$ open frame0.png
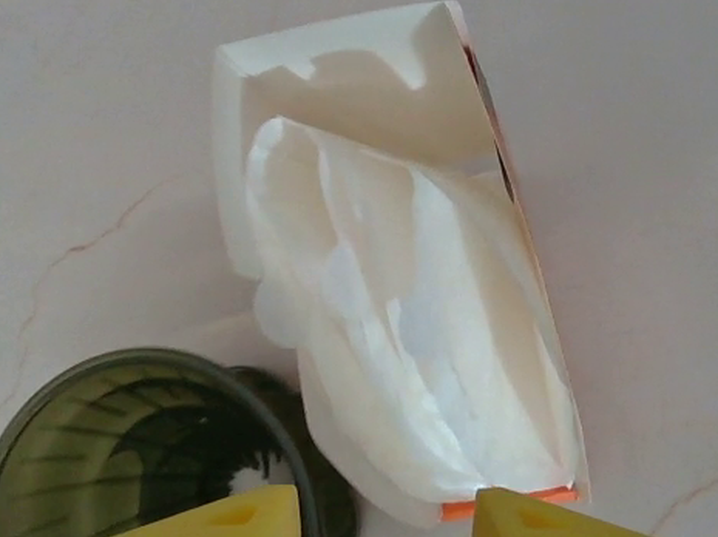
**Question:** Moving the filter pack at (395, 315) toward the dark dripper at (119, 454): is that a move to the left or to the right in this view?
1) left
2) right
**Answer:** 1) left

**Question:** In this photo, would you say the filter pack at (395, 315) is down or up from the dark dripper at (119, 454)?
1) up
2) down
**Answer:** 1) up

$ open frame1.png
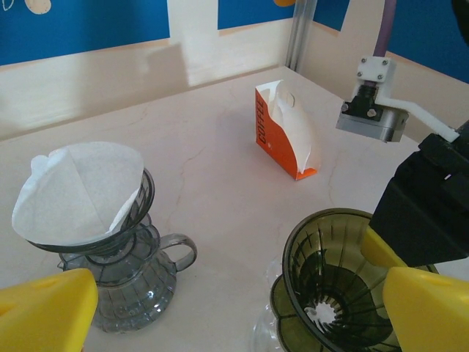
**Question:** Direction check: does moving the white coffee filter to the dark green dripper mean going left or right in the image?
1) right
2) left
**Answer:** 1) right

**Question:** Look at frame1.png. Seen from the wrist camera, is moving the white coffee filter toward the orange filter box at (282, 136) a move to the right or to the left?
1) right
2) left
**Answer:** 1) right

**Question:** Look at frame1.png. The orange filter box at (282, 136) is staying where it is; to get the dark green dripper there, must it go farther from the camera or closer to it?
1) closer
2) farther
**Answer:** 2) farther

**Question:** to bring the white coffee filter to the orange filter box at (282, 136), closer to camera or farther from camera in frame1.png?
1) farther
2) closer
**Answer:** 1) farther

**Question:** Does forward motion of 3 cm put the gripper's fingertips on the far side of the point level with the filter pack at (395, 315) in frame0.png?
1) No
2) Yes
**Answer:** 1) No

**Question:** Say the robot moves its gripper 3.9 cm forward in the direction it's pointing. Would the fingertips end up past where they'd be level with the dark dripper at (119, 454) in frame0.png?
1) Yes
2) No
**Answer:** 2) No

